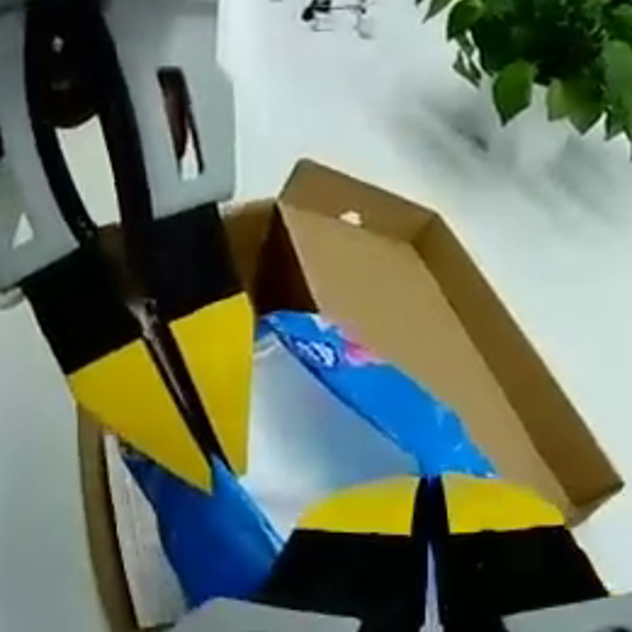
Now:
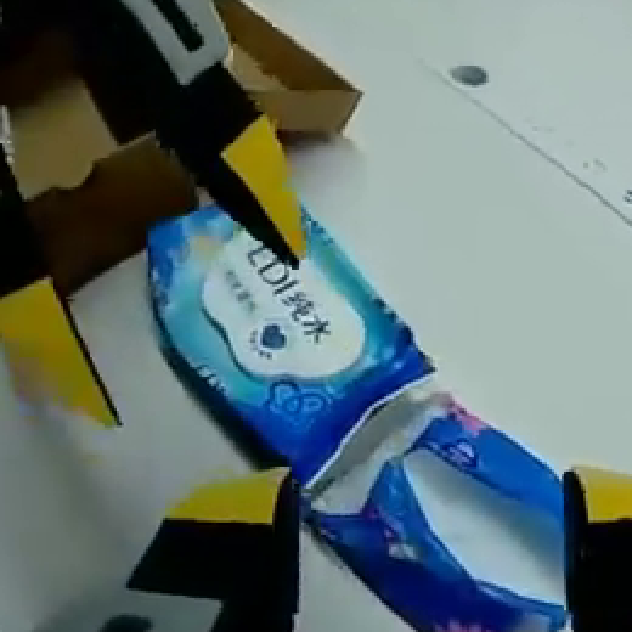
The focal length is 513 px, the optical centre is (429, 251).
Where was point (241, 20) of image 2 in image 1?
[473, 296]
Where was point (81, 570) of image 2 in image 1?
out of view
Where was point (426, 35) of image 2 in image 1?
out of view
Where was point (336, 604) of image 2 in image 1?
out of view
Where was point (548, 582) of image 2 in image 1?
out of view
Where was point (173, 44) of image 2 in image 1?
moved
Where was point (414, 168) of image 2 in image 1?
out of view
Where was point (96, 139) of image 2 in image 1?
hidden
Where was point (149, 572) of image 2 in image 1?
on the gripper
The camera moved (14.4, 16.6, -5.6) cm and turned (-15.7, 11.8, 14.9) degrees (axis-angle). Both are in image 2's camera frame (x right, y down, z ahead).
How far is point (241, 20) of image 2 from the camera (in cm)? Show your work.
Match in image 1: (473, 296)
Lens distortion: too large to triangulate
Estimated depth ≈ 47.7 cm
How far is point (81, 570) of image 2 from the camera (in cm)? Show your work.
Match in image 1: out of view, so can't triangulate
Estimated depth ≈ 19.5 cm
